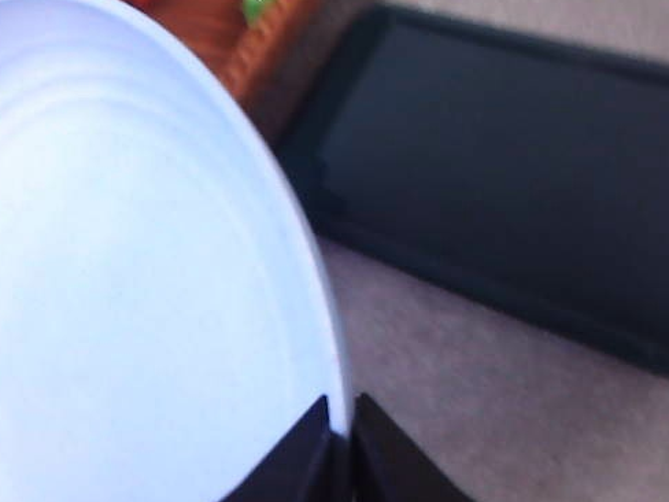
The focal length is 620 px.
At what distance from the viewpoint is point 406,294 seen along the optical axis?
33.1 cm

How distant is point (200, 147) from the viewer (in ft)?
0.513

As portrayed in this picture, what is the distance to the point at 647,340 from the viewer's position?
0.282m

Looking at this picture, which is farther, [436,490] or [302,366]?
[302,366]

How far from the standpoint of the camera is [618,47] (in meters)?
0.352

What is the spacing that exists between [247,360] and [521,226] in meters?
0.212

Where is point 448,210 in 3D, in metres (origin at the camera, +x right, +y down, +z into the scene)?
(0.063, -0.022, 0.340)

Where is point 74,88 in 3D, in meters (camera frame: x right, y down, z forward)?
(-0.073, -0.046, 0.177)

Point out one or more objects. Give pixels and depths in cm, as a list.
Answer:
- plate (98,306): 18.3 cm

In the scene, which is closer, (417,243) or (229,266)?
(229,266)

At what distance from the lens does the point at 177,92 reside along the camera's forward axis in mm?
156

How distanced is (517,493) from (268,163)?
22.4cm

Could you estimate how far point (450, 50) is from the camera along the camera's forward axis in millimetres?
383

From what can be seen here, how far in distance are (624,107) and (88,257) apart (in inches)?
11.19

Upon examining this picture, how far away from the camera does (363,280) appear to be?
1.117ft

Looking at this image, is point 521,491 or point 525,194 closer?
point 521,491

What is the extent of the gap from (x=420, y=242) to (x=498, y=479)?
0.126 m

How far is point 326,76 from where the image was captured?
404 millimetres
